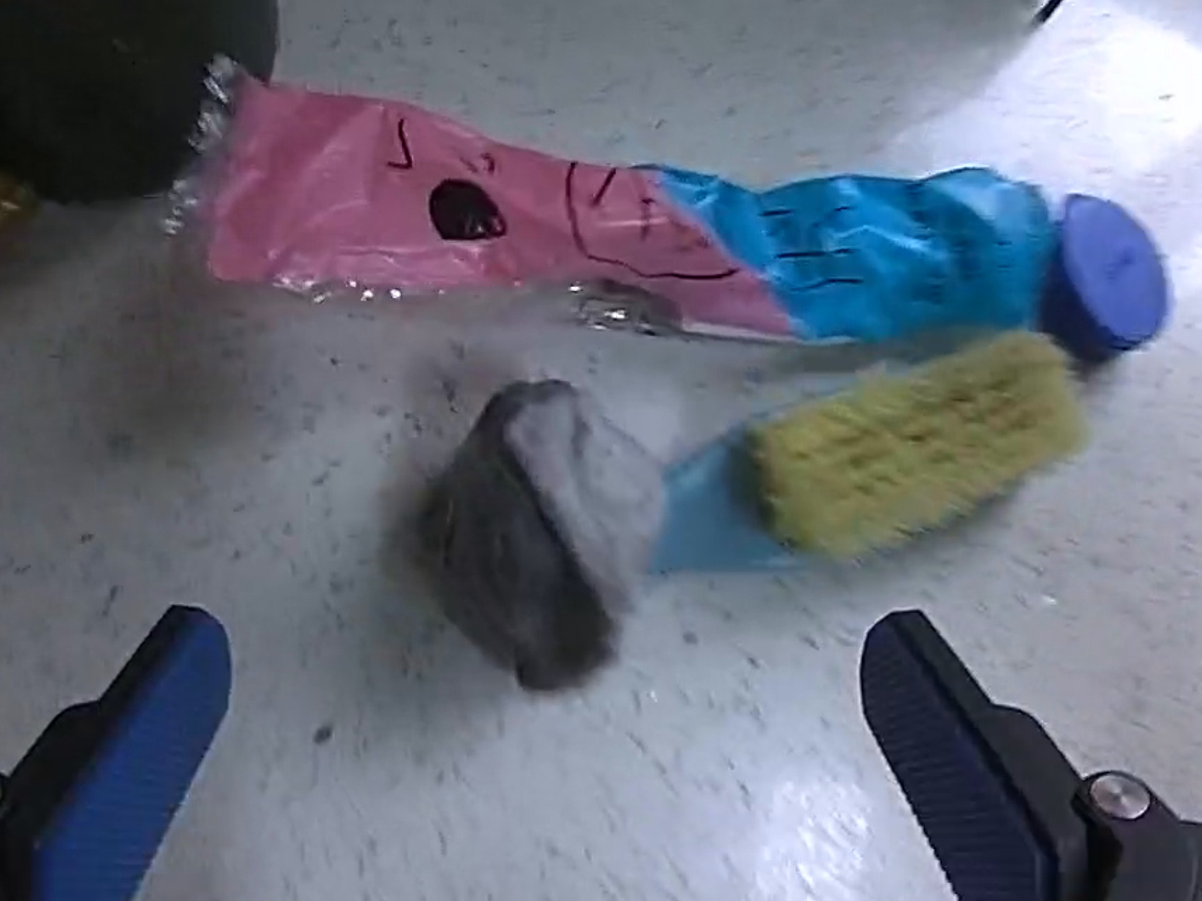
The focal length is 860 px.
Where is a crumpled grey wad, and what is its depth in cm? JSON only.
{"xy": [541, 537], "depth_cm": 14.7}
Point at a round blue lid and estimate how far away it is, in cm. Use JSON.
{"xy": [1107, 294], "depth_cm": 19.5}
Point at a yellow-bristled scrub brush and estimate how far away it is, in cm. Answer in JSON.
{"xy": [893, 453], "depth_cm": 17.0}
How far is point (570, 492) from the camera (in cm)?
15.1
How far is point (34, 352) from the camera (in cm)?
18.2
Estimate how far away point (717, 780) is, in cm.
16.6
